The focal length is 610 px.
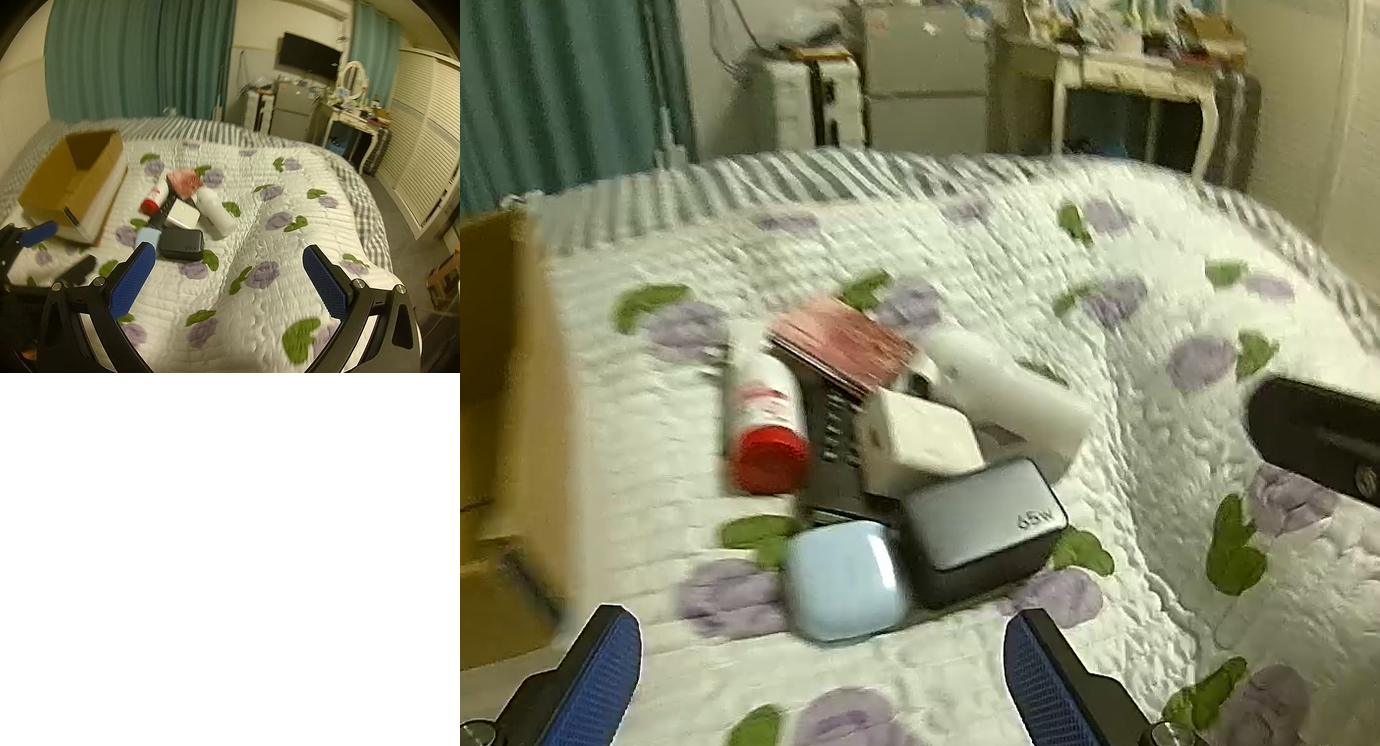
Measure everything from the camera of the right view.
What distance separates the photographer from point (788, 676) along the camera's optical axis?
0.660ft

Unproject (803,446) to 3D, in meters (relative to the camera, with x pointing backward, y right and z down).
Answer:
(-0.277, -0.054, 0.034)

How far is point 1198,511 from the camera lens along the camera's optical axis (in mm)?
252

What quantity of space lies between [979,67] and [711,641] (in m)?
1.947

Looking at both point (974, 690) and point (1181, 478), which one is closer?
point (974, 690)

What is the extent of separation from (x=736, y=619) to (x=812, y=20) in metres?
1.822

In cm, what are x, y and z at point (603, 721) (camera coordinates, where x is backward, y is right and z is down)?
(-8.1, -5.3, 6.0)

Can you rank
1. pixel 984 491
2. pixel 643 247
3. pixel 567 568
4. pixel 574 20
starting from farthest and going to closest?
pixel 574 20, pixel 643 247, pixel 984 491, pixel 567 568

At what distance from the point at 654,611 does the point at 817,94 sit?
170.8 cm

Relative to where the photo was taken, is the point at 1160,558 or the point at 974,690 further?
the point at 1160,558

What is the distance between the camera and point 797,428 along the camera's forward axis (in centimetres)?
28.0

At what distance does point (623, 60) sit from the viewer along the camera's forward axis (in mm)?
1766

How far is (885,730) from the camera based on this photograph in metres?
0.185

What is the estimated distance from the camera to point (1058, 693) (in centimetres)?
9.0

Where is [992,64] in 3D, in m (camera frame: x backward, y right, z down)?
(-1.997, 0.299, -1.128)

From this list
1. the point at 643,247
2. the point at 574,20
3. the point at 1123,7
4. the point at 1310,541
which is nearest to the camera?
the point at 1310,541

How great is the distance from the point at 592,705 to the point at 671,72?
2.228 meters

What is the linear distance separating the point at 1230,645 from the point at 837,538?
16.9 cm

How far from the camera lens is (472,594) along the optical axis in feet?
0.353

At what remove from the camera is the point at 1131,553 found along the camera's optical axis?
0.268m

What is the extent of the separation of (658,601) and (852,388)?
0.487 ft

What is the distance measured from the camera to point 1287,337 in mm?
306

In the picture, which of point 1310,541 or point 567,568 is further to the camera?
point 1310,541
